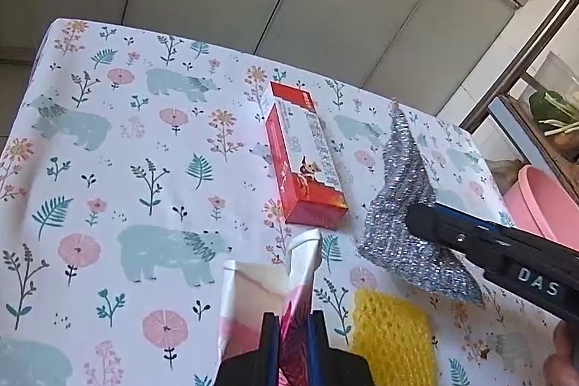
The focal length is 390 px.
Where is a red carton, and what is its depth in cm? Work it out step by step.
Pixel: (302, 163)
Edge pixels: (272, 162), (328, 150)
Apparent span = √((328 − 272)² + (162 − 150)²) = 57 px
Physical span ≈ 4.4 cm
Distance = focal length × physical span / apparent span = 390 × 4.4 / 57 = 30.1 cm
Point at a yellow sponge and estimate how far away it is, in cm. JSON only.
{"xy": [391, 329], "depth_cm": 22.9}
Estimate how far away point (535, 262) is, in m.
0.15
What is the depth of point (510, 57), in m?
1.12
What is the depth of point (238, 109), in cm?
32.2
